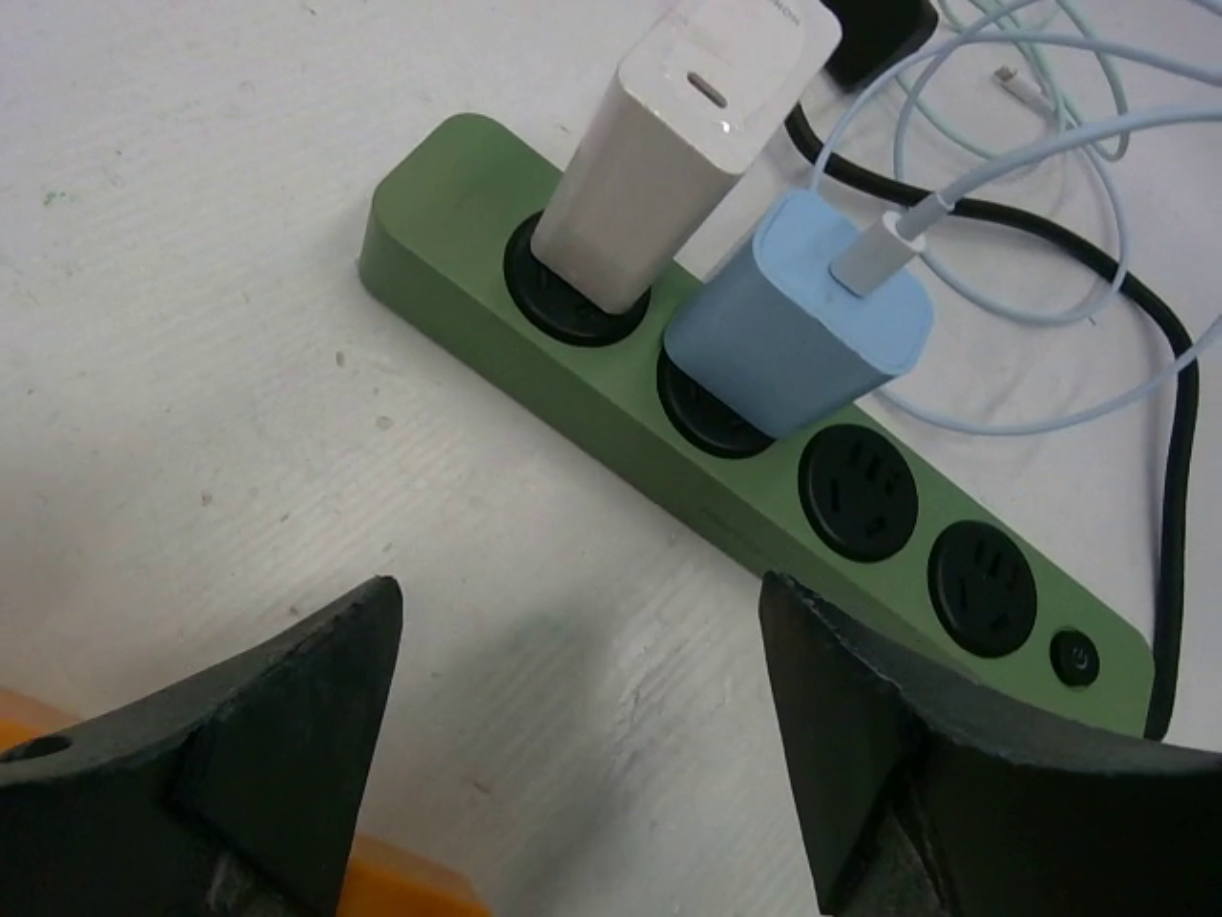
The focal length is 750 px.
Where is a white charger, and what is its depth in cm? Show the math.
Pixel: (697, 96)
Edge pixels: (613, 81), (737, 177)
Size in pixels = sqrt((737 - 613)**2 + (177 - 81)**2) = 157 px
Real size ~ 2.6 cm
Depth = focal length * real size / size in pixels = 750 * 2.6 / 157 = 12.4 cm
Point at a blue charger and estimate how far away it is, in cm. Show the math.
Pixel: (783, 342)
Edge pixels: (728, 261), (871, 388)
Size in pixels = sqrt((871 - 728)**2 + (388 - 261)**2) = 191 px
Real size ~ 3.9 cm
Depth = focal length * real size / size in pixels = 750 * 3.9 / 191 = 15.3 cm
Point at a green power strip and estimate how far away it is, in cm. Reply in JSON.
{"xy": [455, 199], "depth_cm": 17.2}
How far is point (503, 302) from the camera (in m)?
0.169
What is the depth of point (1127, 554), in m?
0.268
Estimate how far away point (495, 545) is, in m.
0.182
